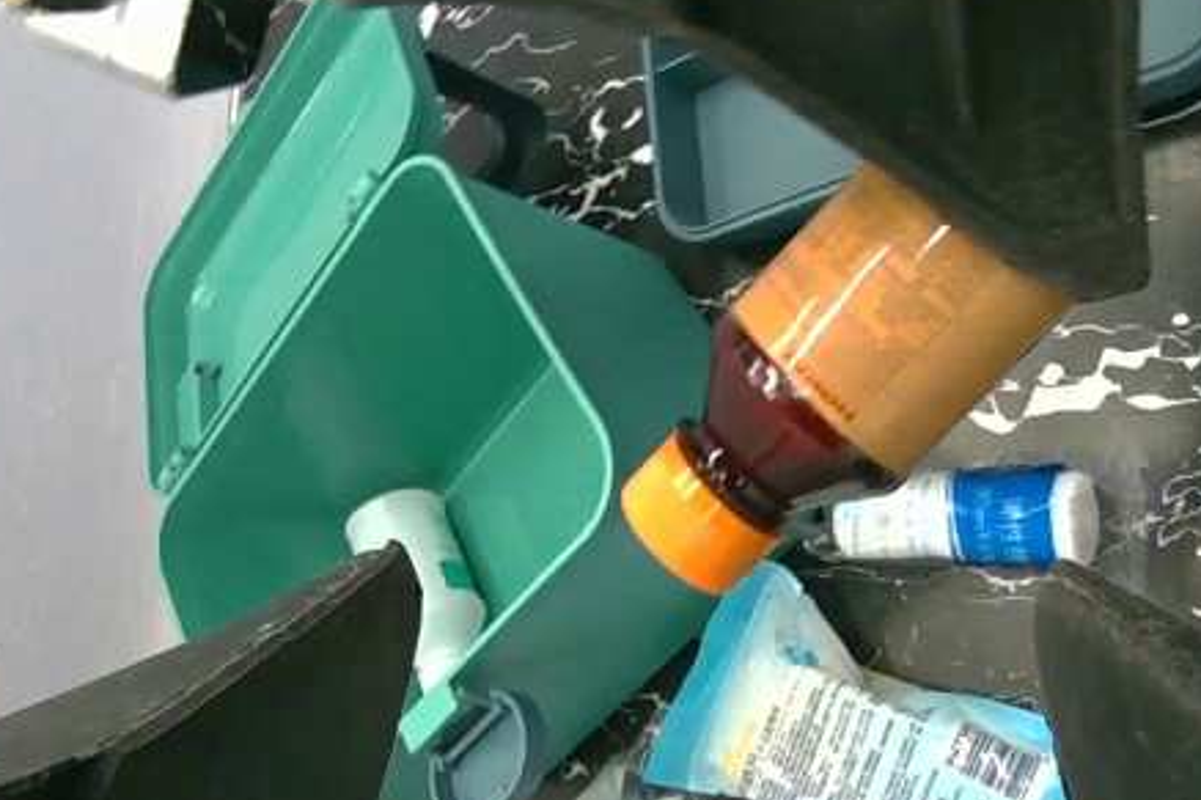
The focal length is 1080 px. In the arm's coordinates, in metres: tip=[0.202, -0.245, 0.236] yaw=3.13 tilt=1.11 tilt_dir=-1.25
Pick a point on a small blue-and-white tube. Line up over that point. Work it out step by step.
Small blue-and-white tube: pixel (974, 518)
Spot straight below the gripper: (1129, 598)
Offset right in the image ≈ -0.038 m
Offset up in the image ≈ 0.025 m
Image right, in the arm's axes = (cos(yaw), sin(yaw)) = (cos(3.13), sin(3.13)) = (-1.000, 0.012)
Image up, in the arm's axes = (-sin(yaw), cos(yaw)) = (-0.012, -1.000)
Move = offset right * image right + offset up * image up = -0.038 * (-1.000, 0.012) + 0.025 * (-0.012, -1.000) = (0.038, -0.025) m
Goal = tip + move = (0.202, -0.245) + (0.038, -0.025) = (0.240, -0.270) m
Length of the move = sqrt(0.038^2 + (-0.025)^2) = 0.045 m
Lined up before moving (within 0.02 m)? 0.045 >= 0.02, so no
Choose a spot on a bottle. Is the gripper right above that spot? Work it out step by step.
Bottle: pixel (864, 350)
Spot straight below the gripper: (1129, 598)
Offset right in the image ≈ 0.009 m (as if seen from straight overhead; perspective puts the point's pixel left of the landing spot)
Offset up in the image ≈ 0.038 m
Image right, in the arm's axes = (cos(yaw), sin(yaw)) = (cos(3.13), sin(3.13)) = (-1.000, 0.012)
Image up, in the arm's axes = (-sin(yaw), cos(yaw)) = (-0.012, -1.000)
Move = offset right * image right + offset up * image up = 0.009 * (-1.000, 0.012) + 0.038 * (-0.012, -1.000) = (-0.009, -0.038) m
Goal = tip + move = (0.202, -0.245) + (-0.009, -0.038) = (0.193, -0.283) m
Length of the move = sqrt((-0.009)^2 + (-0.038)^2) = 0.039 m
Lined up (within 0.02 m)? 0.039 >= 0.02, so no
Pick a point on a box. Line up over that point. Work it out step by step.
Box: pixel (397, 378)
Spot straight below the gripper: (1129, 598)
Offset right in the image ≈ -0.270 m
Offset up in the image ≈ 0.089 m
Image right, in the arm's axes = (cos(yaw), sin(yaw)) = (cos(3.13), sin(3.13)) = (-1.000, 0.012)
Image up, in the arm's axes = (-sin(yaw), cos(yaw)) = (-0.012, -1.000)
Move = offset right * image right + offset up * image up = -0.270 * (-1.000, 0.012) + 0.089 * (-0.012, -1.000) = (0.269, -0.092) m
Goal = tip + move = (0.202, -0.245) + (0.269, -0.092) = (0.471, -0.337) m
Length of the move = sqrt(0.269^2 + (-0.092)^2) = 0.284 m
Lined up before moving (within 0.02 m)? 0.284 >= 0.02, so no
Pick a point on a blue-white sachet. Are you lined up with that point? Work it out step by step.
Blue-white sachet: pixel (878, 762)
Spot straight below the gripper: (1129, 598)
Offset right in the image ≈ -0.073 m
Offset up in the image ≈ -0.052 m
Image right, in the arm's axes = (cos(yaw), sin(yaw)) = (cos(3.13), sin(3.13)) = (-1.000, 0.012)
Image up, in the arm's axes = (-sin(yaw), cos(yaw)) = (-0.012, -1.000)
Move = offset right * image right + offset up * image up = -0.073 * (-1.000, 0.012) + (-0.052) * (-0.012, -1.000) = (0.074, 0.051) m
Goal = tip + move = (0.202, -0.245) + (0.074, 0.051) = (0.276, -0.194) m
Length of the move = sqrt(0.074^2 + 0.051^2) = 0.090 m
Lined up (within 0.02 m)? 0.090 >= 0.02, so no
